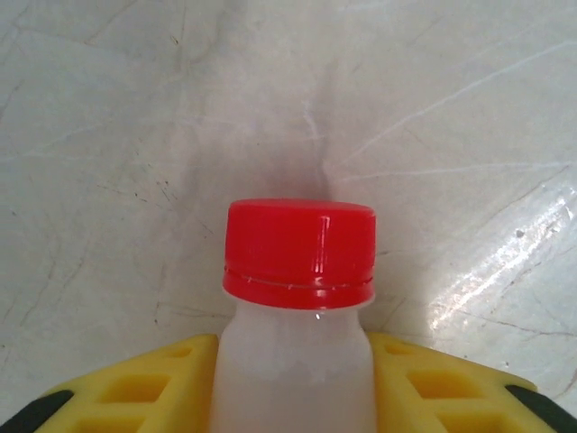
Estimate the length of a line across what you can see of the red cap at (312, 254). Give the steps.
True size ~ 3.1 cm
Endpoints: (225, 251), (374, 257)
Size in the image = sqrt((374 - 225)**2 + (257 - 251)**2) = 149 px
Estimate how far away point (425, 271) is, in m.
0.09
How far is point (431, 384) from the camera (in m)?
0.07
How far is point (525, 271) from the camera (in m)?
0.09
